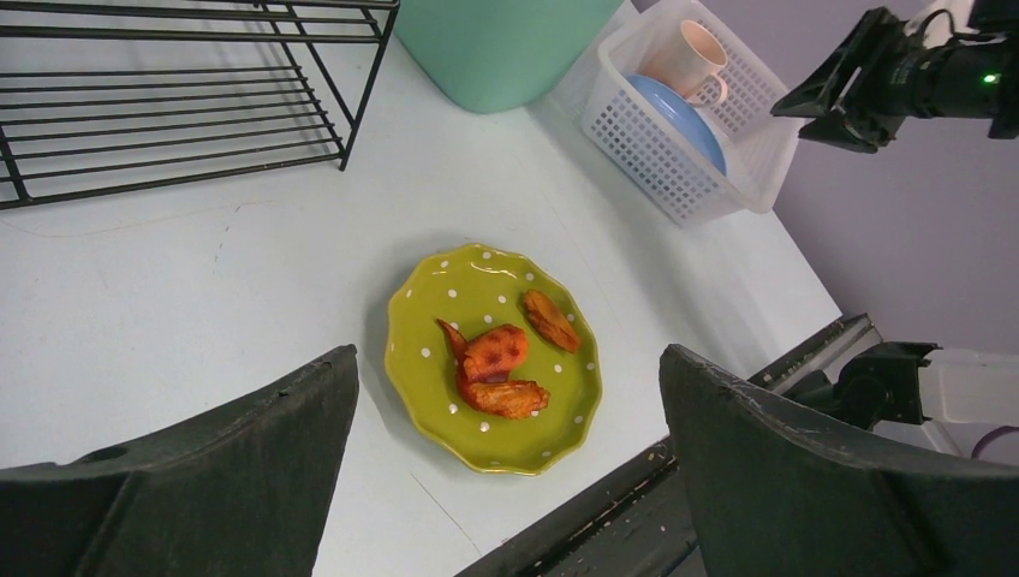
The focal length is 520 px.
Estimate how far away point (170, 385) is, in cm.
31.9
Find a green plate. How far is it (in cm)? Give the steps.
Location: (465, 287)
Edges: (402, 287), (585, 434)
Size in pixels = √((585 − 402)² + (434 − 287)²) = 235 px
Physical size ≈ 19.0 cm
Depth = focal length × physical size / size in pixels = 520 × 19.0 / 235 = 42.0 cm
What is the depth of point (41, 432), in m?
0.282
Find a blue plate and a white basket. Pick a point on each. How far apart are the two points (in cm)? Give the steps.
Blue plate: pixel (677, 105), depth ≈ 72.6 cm
White basket: pixel (698, 192), depth ≈ 58.9 cm
Difference in the image plane ≈ 15.1 cm
Depth difference = 72.6 − 58.9 = 13.7 cm
Distance = √(difference in the image plane² + depth difference²) = √(15.1² + 13.7²) = 20.4 cm
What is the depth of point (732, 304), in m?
0.640
